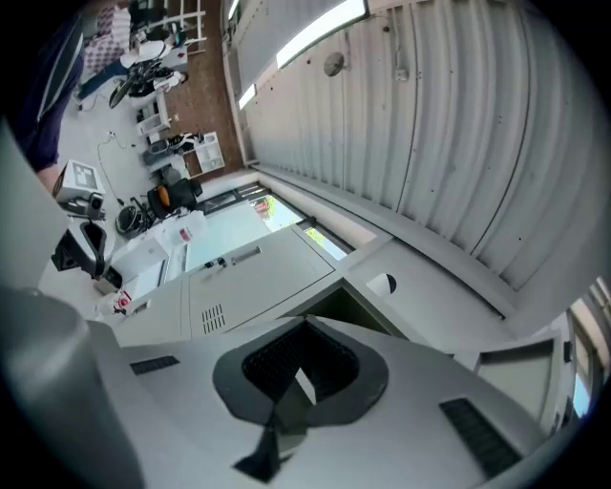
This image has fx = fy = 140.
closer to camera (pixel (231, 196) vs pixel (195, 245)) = pixel (195, 245)
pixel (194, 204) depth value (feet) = 8
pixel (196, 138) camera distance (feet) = 8
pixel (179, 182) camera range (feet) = 7
